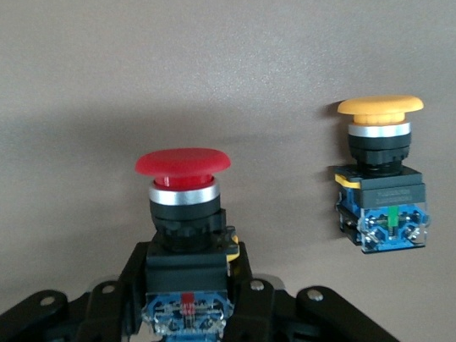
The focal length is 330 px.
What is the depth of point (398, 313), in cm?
20.0
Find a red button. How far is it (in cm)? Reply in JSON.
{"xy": [178, 168], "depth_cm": 12.5}
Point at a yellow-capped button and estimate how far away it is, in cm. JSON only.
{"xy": [381, 109], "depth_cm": 15.8}
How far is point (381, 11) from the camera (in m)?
0.179
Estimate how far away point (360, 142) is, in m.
0.165
